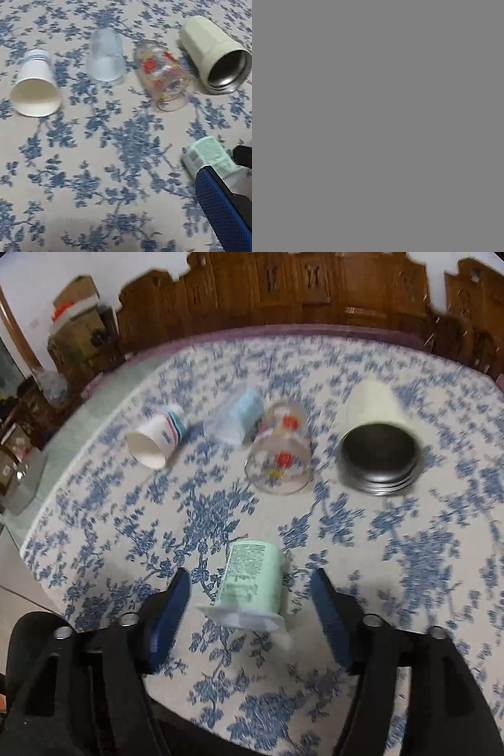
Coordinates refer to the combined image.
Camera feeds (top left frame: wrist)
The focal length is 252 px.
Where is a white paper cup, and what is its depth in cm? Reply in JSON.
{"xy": [36, 90], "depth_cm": 32.4}
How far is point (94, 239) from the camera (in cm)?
24.6
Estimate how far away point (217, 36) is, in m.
0.359
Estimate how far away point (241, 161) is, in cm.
19.1
